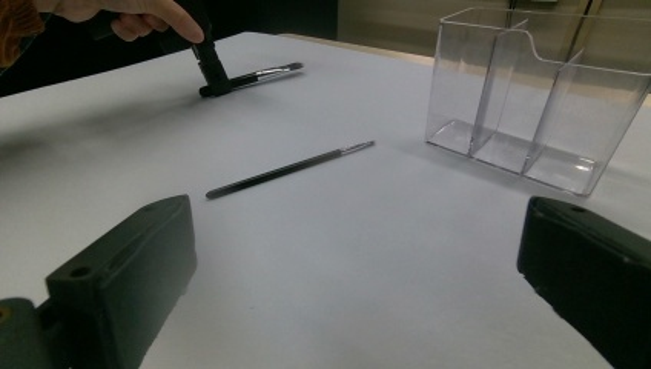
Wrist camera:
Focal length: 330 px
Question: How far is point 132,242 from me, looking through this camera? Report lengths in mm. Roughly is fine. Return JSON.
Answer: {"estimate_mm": 62}

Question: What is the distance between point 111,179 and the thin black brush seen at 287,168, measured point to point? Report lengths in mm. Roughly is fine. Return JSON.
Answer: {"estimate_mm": 152}

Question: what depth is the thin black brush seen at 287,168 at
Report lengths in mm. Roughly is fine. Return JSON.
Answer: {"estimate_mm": 270}

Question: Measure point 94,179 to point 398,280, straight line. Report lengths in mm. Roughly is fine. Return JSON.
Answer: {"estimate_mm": 263}

